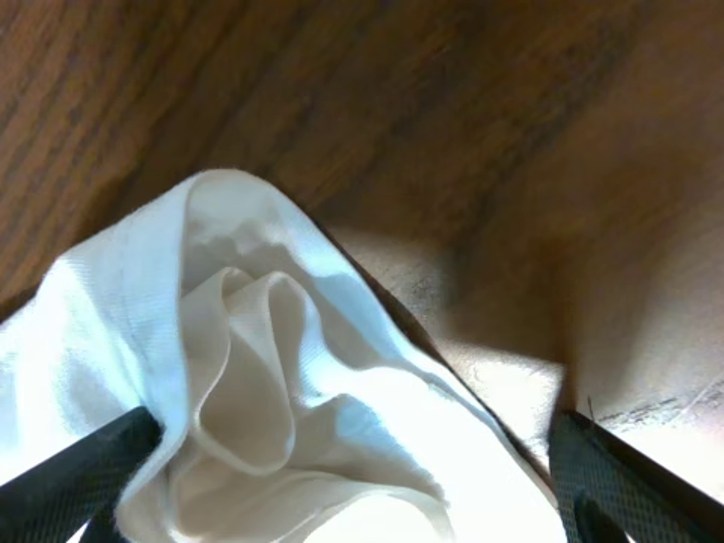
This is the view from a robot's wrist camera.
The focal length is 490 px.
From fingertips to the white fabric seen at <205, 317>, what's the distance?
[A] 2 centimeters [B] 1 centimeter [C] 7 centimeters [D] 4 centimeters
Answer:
[D]
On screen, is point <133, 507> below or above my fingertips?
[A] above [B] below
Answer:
[B]
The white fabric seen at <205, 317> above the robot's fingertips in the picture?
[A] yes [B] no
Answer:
[A]
